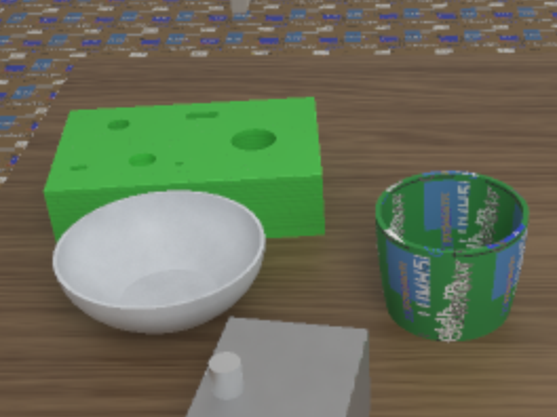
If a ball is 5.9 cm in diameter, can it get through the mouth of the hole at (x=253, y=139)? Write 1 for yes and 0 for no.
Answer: 0
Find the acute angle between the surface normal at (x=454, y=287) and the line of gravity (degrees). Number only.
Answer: 86
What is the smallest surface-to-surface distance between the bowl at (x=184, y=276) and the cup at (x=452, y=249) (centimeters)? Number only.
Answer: 7.1
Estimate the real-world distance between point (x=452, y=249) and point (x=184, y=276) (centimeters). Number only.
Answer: 18.3
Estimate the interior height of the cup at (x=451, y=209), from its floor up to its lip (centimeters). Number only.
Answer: 6.8
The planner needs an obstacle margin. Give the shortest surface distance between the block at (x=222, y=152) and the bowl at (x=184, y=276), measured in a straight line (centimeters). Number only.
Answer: 0.7
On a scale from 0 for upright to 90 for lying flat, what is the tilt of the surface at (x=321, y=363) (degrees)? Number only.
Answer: 90
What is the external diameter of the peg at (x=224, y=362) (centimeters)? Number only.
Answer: 1.6
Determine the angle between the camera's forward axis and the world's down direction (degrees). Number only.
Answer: 58
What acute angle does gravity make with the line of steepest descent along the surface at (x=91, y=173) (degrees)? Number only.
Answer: 89
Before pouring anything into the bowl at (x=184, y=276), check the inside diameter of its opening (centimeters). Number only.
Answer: 12.7
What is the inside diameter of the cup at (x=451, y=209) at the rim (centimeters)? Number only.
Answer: 8.8
